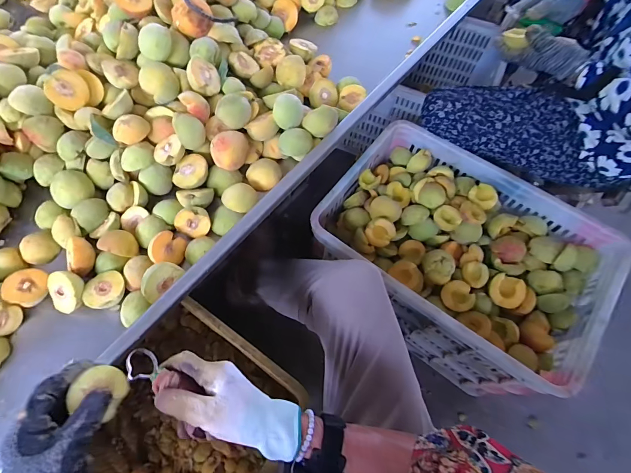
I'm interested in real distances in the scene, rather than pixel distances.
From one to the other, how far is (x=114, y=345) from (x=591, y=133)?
0.918 meters

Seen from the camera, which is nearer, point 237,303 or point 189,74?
point 189,74

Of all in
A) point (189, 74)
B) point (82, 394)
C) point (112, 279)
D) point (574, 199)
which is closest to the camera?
point (82, 394)

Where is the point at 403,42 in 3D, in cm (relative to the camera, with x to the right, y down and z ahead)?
(19.6, -44.5, 81.3)

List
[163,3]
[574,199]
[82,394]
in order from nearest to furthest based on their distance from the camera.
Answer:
[82,394] → [163,3] → [574,199]

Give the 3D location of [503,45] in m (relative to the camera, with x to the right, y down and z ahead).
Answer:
(0.359, -0.369, 0.702)

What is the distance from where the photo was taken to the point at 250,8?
69.4 centimetres

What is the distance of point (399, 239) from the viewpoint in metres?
0.765

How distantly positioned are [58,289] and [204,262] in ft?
0.701

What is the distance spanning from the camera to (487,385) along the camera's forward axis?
0.731m

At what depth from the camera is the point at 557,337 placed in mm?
713

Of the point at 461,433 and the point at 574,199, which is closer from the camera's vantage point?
the point at 461,433

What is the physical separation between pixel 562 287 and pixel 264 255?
2.065 feet

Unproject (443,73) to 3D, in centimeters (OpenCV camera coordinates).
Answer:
(40.0, -51.7, 113.5)

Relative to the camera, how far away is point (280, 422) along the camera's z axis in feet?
1.136

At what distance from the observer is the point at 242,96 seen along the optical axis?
0.586 metres

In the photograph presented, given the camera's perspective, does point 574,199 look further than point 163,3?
Yes

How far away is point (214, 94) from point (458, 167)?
21.82 inches

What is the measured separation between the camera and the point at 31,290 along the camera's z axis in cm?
47.0

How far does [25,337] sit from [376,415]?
50.5cm

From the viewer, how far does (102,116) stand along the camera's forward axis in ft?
1.790

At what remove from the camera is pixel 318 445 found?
13.80 inches

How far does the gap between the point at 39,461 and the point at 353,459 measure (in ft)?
0.934
